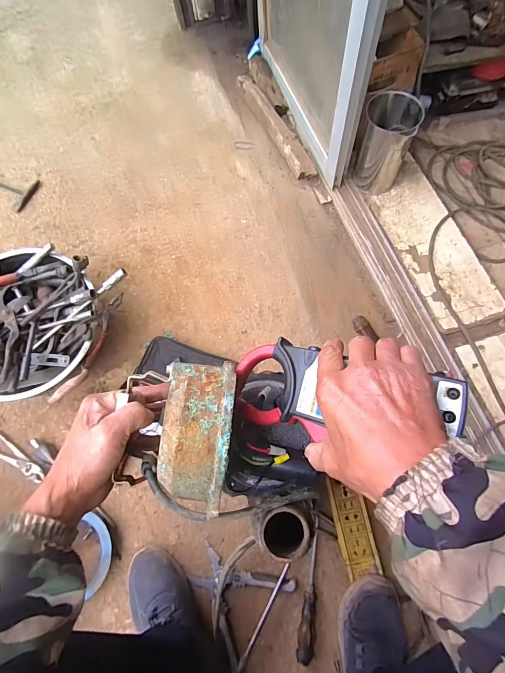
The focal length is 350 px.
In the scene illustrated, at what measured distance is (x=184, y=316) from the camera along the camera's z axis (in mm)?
852

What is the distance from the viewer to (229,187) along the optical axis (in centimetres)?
97.4

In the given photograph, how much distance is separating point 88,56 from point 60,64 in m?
0.10

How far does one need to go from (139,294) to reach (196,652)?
71.4cm

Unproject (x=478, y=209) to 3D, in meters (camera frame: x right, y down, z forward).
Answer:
(0.681, -0.382, 1.056)

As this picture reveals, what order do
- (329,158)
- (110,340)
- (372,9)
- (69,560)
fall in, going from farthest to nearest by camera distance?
(329,158) > (110,340) > (372,9) > (69,560)

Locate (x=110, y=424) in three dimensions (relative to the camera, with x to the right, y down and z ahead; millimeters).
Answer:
(-128, 79, 315)

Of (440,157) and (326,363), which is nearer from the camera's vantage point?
(326,363)

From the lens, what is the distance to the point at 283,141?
1054 mm

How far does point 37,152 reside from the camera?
1075mm

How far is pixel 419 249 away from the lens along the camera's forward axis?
98.0 cm

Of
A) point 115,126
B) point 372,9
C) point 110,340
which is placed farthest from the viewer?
point 115,126

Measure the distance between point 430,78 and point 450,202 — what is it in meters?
0.42

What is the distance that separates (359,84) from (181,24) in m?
0.85

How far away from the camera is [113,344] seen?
2.772ft

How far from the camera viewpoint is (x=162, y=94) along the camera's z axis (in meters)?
1.12

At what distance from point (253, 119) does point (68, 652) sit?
4.273 feet

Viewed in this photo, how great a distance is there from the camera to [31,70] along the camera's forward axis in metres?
1.21

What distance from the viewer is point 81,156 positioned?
105.6 cm

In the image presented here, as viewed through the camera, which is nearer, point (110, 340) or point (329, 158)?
point (110, 340)

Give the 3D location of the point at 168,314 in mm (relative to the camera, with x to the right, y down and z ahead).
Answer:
(-207, -53, 859)

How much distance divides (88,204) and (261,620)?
3.491 feet

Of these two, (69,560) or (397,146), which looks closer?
(69,560)
